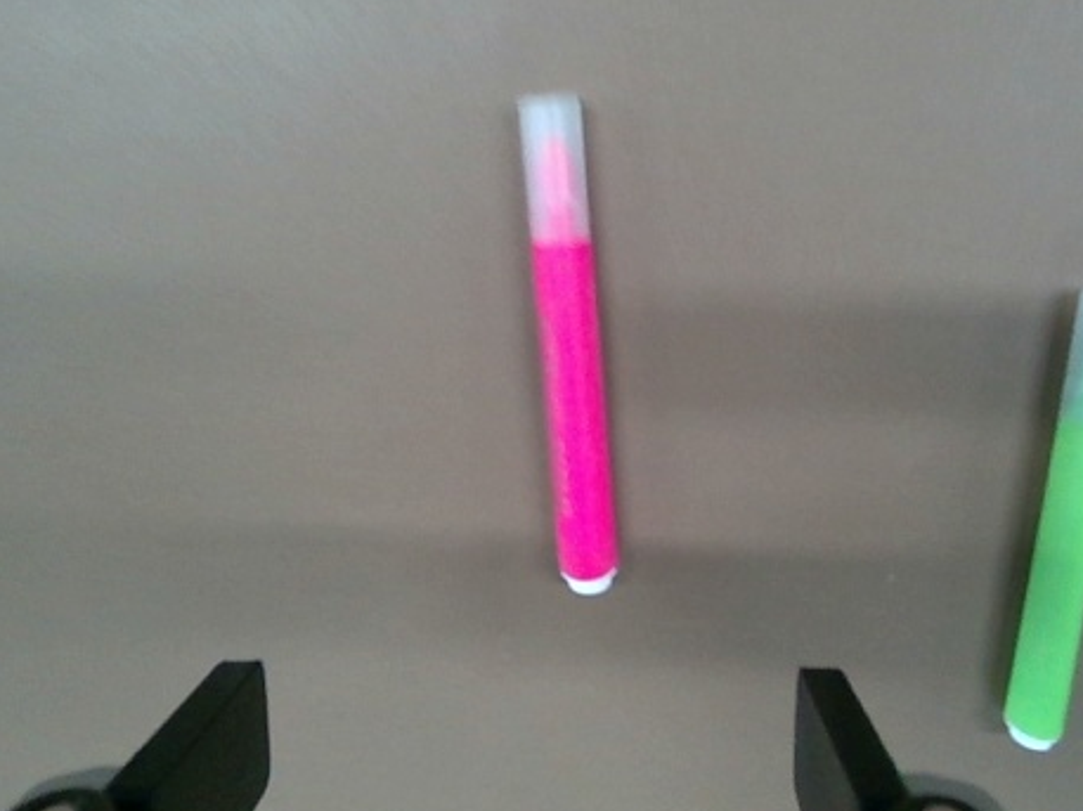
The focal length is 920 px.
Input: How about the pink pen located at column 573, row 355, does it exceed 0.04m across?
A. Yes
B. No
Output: B.
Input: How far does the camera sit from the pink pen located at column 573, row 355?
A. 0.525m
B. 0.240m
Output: B.
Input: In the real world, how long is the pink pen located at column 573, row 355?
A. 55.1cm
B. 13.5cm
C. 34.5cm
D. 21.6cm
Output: B.
